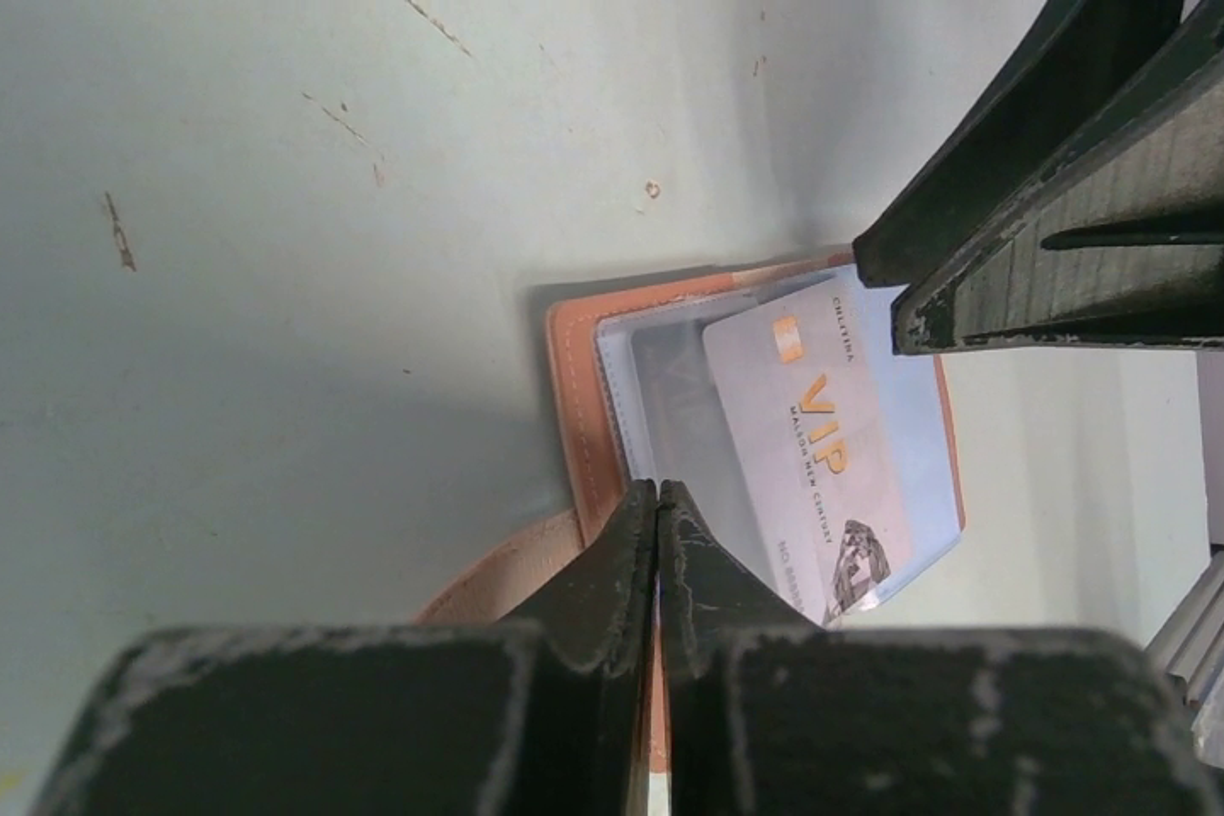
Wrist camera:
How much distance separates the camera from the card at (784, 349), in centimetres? 18.8 centimetres from the camera.
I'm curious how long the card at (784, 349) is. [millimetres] I'd put the card at (784, 349) at 88 millimetres.
